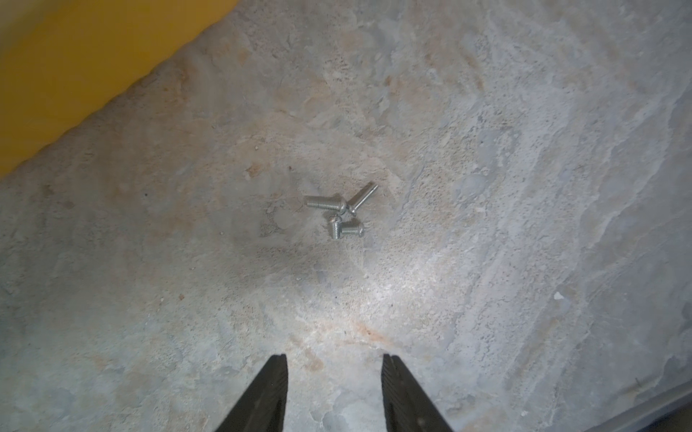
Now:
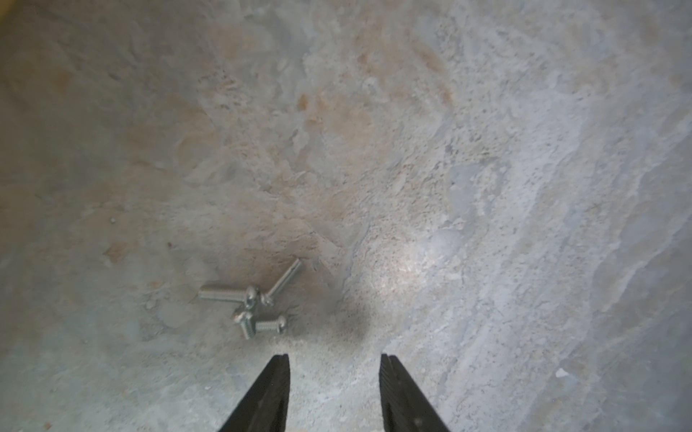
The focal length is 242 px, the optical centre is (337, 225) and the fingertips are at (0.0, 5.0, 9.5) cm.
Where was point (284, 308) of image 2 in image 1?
[361, 220]
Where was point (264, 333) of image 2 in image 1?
[345, 238]
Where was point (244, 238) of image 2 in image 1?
[340, 167]
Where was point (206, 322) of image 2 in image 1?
[305, 227]
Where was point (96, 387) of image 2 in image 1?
[221, 269]
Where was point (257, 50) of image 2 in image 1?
[364, 47]
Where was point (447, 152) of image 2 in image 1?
[478, 120]
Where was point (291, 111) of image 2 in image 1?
[380, 85]
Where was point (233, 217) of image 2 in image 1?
[334, 152]
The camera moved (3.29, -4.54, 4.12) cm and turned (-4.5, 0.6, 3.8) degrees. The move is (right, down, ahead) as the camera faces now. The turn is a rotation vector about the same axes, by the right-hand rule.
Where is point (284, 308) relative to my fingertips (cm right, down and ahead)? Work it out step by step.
In image 1: (361, 220)
Lens distortion: small
Corrected for the turn = (361, 220) rotated by (4.5, -0.6, -3.8) degrees = (358, 199)
Shift in y = 199 − 308 = -109 px
Pixels from centre = 199 − 225 = -26 px
Depth = (focal length × move down − pixels from centre × move ahead) ÷ shift = (242 × (-4.54) − (-26) × 4.12) ÷ (-109) = (-1098.68 − (-107.12)) ÷ (-109) = -991.56 ÷ (-109) = 9.1 cm
Right of the camera ≈ -2.0 cm
Down from the camera ≈ 2.9 cm
From the fingertips = (right, down, depth) − fingertips = (-2.0, 2.9, 9.1) − (0.0, 5.0, 9.5) = (-2.0, -2.1, -0.4) cm
Between the fingers? no
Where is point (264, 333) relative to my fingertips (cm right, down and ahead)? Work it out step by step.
In image 1: (345, 238)
Lens distortion: small
Corrected for the turn = (345, 238) rotated by (4.5, -0.6, -3.8) degrees = (343, 219)
Shift in y = 219 − 333 = -114 px
Pixels from centre = 219 − 225 = -6 px
Depth = (focal length × move down − pixels from centre × move ahead) ÷ shift = (242 × (-4.54) − (-6) × 4.12) ÷ (-114) = (-1098.68 − (-24.72)) ÷ (-114) = -1073.96 ÷ (-114) = 9.4 cm
Right of the camera ≈ -2.8 cm
Down from the camera ≈ 3.9 cm
From the fingertips = (right, down, depth) − fingertips = (-2.8, 3.9, 9.4) − (0.0, 5.0, 9.5) = (-2.8, -1.1, -0.1) cm
Between the fingers? maybe
